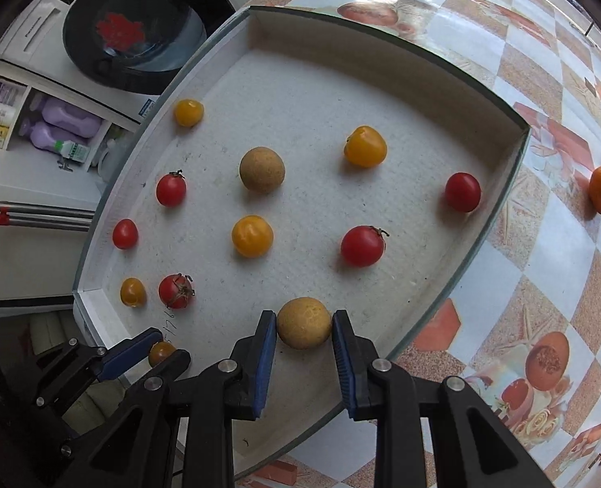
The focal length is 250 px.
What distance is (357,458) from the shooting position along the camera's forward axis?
4.61 inches

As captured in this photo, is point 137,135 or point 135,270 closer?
point 137,135

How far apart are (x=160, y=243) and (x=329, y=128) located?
137mm

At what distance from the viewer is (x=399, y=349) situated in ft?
0.295

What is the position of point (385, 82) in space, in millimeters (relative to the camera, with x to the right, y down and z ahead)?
(53, -103, 126)

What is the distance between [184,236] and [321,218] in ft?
0.298

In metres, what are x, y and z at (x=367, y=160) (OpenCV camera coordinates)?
(0.033, -0.041, 0.116)

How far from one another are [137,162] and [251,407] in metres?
0.182

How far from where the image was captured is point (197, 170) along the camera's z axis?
6.10 inches

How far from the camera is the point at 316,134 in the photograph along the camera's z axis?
5.31 inches

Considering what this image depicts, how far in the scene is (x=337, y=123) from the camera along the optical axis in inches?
5.21

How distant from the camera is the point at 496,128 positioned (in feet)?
0.315

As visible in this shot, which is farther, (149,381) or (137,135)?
(137,135)

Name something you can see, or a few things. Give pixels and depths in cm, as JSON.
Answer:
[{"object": "checkered tablecloth", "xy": [512, 263], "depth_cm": 10.4}, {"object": "tan round fruit", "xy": [304, 323], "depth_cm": 10.8}]

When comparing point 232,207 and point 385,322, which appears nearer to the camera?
point 385,322

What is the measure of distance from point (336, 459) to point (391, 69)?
0.837 ft

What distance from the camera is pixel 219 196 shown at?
0.148m

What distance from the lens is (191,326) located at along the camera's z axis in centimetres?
14.7
